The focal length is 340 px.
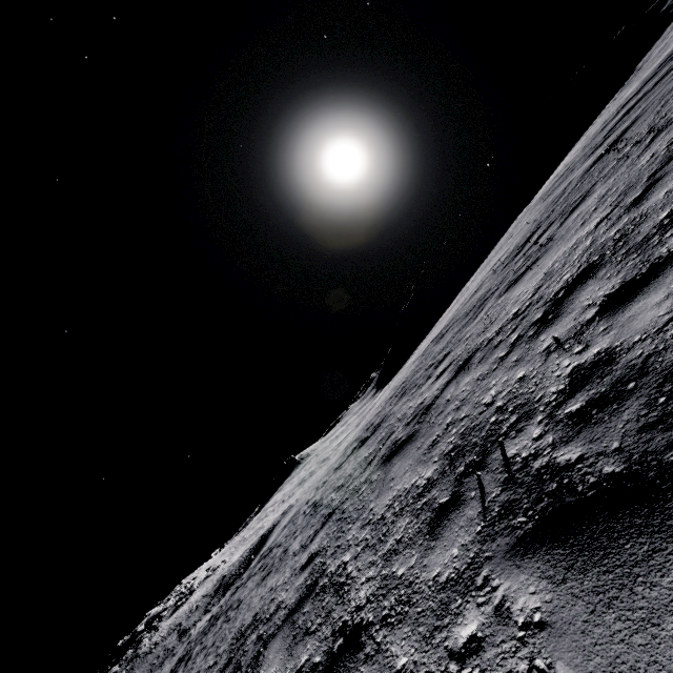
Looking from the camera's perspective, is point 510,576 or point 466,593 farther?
point 466,593

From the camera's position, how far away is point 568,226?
5.92m

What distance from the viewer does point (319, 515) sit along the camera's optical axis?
7.77 m

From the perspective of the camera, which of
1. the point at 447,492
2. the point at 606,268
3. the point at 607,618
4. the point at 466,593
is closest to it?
the point at 607,618

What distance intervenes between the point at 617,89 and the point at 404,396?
169 feet

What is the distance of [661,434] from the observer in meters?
1.61

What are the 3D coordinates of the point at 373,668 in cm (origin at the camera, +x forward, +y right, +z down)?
(222, 25, 219)

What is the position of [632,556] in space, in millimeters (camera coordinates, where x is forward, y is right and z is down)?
(1352, 1189, 885)

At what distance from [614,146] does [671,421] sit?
329 inches

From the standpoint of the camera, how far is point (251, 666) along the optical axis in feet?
14.8

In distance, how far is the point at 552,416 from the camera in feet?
7.96

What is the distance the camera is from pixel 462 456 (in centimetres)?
320

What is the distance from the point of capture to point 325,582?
4047 millimetres

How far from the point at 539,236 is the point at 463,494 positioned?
7.17 m

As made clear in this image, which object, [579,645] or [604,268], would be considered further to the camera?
[604,268]

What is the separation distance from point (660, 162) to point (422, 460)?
4558mm

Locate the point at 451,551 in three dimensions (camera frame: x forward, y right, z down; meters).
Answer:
(2.37, 0.81, 1.52)

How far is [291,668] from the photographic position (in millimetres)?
3330

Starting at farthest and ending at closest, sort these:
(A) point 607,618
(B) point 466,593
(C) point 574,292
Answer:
1. (C) point 574,292
2. (B) point 466,593
3. (A) point 607,618

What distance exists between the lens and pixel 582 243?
4.48 m

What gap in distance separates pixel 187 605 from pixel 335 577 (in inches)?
1494

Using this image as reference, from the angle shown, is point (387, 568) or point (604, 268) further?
point (604, 268)

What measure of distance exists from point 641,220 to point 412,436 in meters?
3.81
